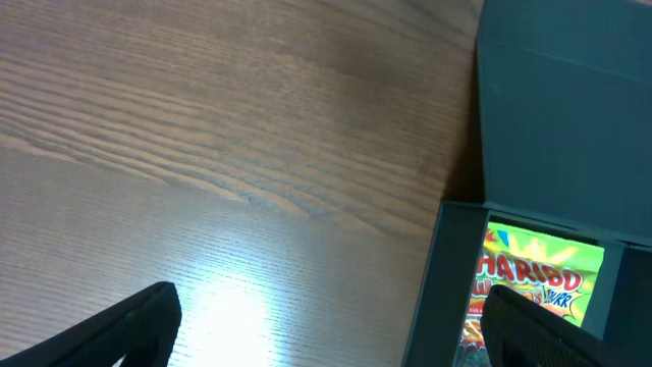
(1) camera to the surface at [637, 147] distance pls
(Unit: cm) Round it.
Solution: 29 cm
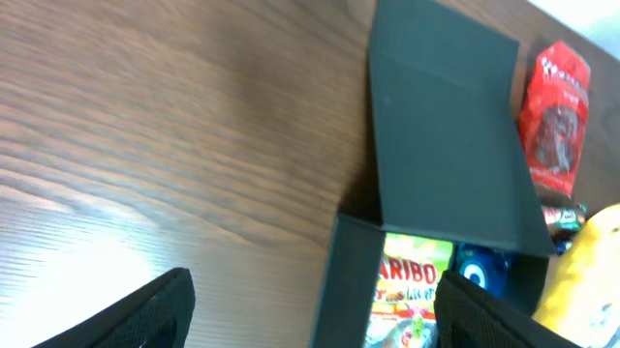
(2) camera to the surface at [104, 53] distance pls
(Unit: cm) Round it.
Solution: 23 cm
